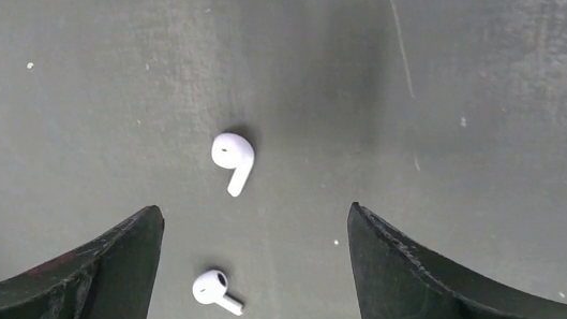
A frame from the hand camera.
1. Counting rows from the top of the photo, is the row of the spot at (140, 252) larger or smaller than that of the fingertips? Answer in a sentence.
The row number is larger for the spot at (140, 252).
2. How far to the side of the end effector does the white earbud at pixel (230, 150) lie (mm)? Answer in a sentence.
The arm's lateral step to align the jaws with the white earbud at pixel (230, 150) is 11 mm to the left.
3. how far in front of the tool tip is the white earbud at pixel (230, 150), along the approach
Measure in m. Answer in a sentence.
The forward offset of the white earbud at pixel (230, 150) from the gripper's fingertips along the gripper's pointing direction is 0.038 m.
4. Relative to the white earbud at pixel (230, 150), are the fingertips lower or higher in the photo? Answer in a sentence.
In the photo, the fingertips appear lower than the white earbud at pixel (230, 150).
